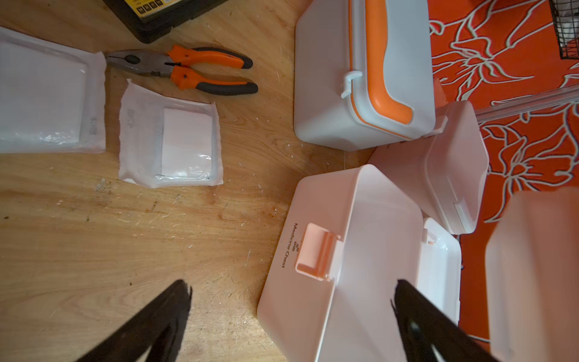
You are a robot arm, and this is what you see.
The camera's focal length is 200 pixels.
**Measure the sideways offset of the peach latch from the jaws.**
right 2.6 centimeters

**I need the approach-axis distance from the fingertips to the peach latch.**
~8.3 centimeters

